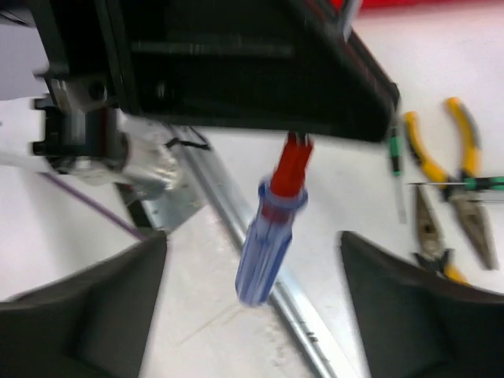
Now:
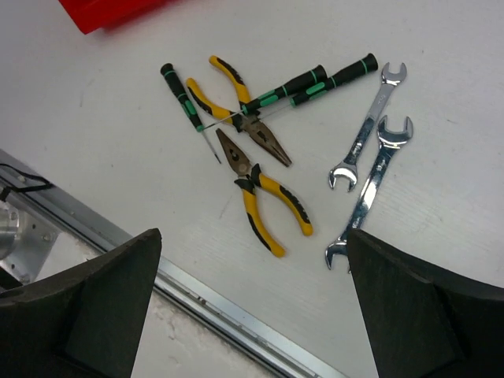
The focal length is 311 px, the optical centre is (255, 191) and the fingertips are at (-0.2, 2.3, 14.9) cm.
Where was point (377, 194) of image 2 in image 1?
out of view
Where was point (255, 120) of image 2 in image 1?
[475, 199]
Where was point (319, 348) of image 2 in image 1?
out of view
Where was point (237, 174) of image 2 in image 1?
[421, 248]
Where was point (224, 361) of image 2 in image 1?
out of view
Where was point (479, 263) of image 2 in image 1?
out of view
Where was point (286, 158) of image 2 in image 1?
[494, 261]
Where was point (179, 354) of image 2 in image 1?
out of view
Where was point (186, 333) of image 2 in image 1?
[292, 368]
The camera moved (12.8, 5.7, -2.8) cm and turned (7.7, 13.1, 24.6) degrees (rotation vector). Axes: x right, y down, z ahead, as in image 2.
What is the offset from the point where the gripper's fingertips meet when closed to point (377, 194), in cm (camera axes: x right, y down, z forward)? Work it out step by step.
In image 1: out of view, so can't triangulate
Depth by eye: about 31.4 cm
Right of the camera = (x - centre x) * depth / focal length = (377 - 255) * 31.4 / 311 = 12.3 cm
Down from the camera = (y - centre y) * depth / focal length = (194 - 191) * 31.4 / 311 = 0.3 cm
From the fingertips = (right, down, depth) - fingertips = (12.3, 0.3, 31.4) - (-0.2, 2.3, 14.9) = (12.5, -2.0, 16.5) cm
Would closing now pinch that exact spot? no
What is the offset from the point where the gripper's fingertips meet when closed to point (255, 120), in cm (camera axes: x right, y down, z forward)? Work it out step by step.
In image 1: (475, 199)
Lens distortion: small
Corrected for the turn = (475, 199) rotated by (-7.7, -13.1, -24.6) degrees = (377, 169)
Shift in x = 377 - 255 = 122 px
Pixels from centre = 377 - 255 = 122 px
Depth = (focal length * move right - pixels from centre * move ahead) / shift = (311 * 12.8 - 122 * (-2.8)) / 122 = (3980.8 - (-341.6)) / 122 = 4322.4 / 122 = 35.4 cm
Right of the camera = (x - centre x) * depth / focal length = (255 - 255) * 35.4 / 311 = 0.0 cm
Down from the camera = (y - centre y) * depth / focal length = (120 - 191) * 35.4 / 311 = -8.1 cm
From the fingertips = (right, down, depth) - fingertips = (0.0, -8.1, 35.4) - (-0.2, 2.3, 14.9) = (0.2, -10.4, 20.5) cm
Would closing now pinch that exact spot? no
